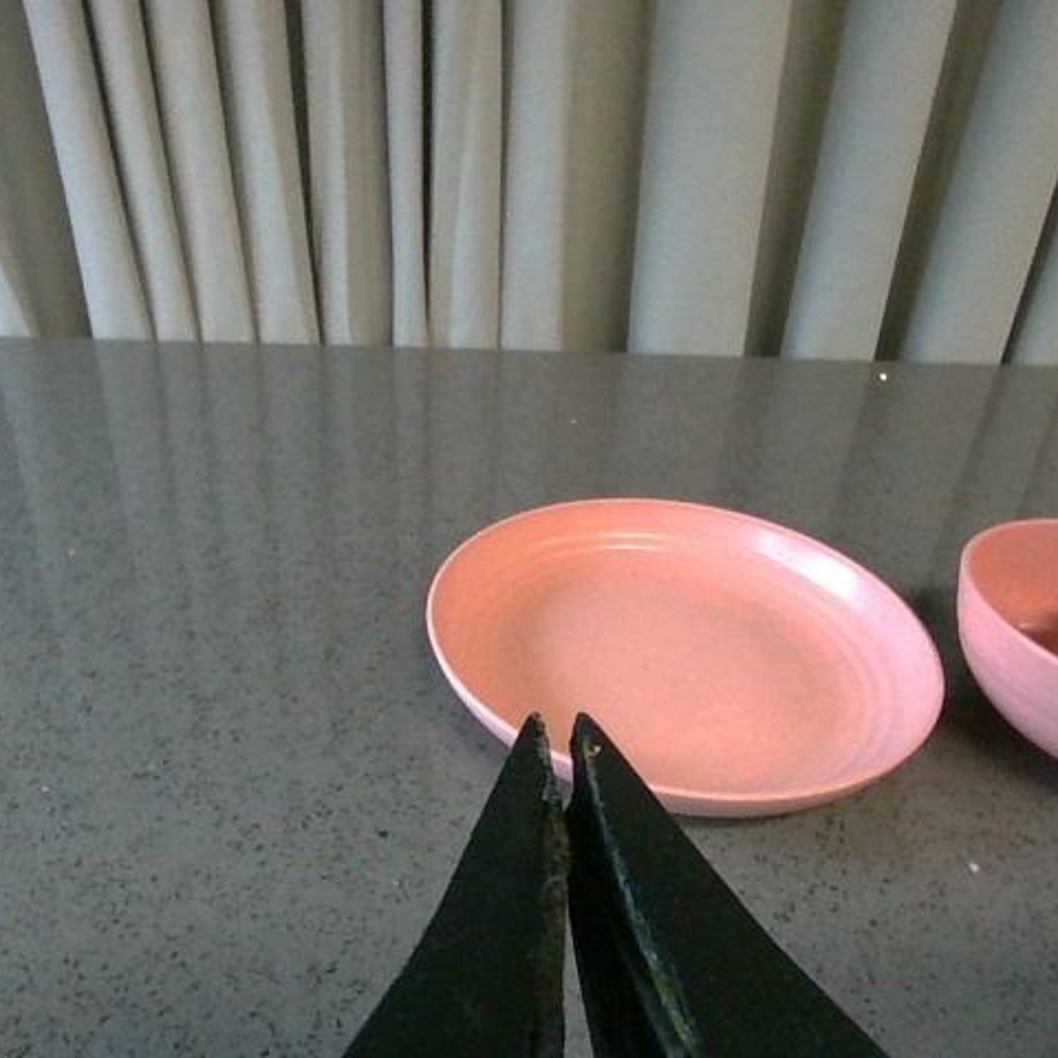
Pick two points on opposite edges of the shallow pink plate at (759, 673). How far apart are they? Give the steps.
Real size ≈ 18.4 cm
Opposite edges: (435, 582), (930, 727)
Size in pixels = √((930 - 435)² + (727 - 582)²) = 516 px
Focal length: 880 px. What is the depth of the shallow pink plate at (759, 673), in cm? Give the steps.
Depth = focal length × real size / size in pixels = 880 × 18.4 / 516 = 31.4 cm
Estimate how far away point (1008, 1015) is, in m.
0.23
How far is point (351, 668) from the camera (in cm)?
35.2
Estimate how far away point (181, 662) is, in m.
0.35
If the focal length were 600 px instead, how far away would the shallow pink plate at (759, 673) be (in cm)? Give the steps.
Depth = focal length × real size / size in pixels = 600 × 18.4 / 516 = 21.4 cm
